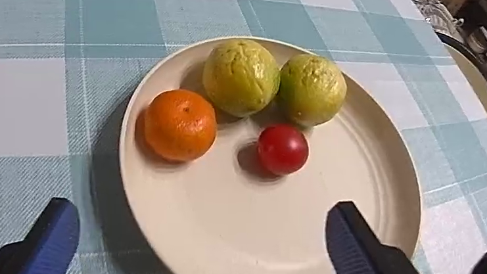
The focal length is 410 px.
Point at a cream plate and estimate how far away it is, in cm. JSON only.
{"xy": [240, 235], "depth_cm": 21.5}
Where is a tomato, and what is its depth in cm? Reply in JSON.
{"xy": [280, 143], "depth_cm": 23.2}
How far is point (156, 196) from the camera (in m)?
0.21
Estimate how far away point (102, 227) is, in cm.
20.1
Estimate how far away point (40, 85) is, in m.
0.25
